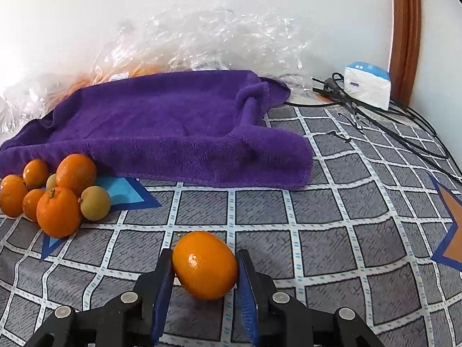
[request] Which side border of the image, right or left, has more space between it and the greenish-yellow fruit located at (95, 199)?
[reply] right
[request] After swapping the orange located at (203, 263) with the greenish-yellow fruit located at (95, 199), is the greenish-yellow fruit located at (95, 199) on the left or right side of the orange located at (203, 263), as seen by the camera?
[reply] right
